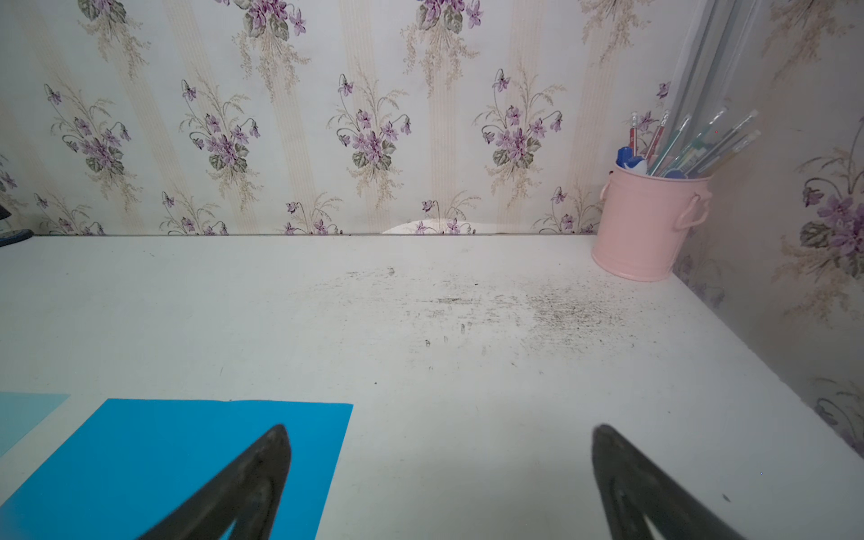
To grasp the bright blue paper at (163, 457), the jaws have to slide left.
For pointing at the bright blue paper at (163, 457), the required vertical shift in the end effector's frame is down.
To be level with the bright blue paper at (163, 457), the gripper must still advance 0.073 m.
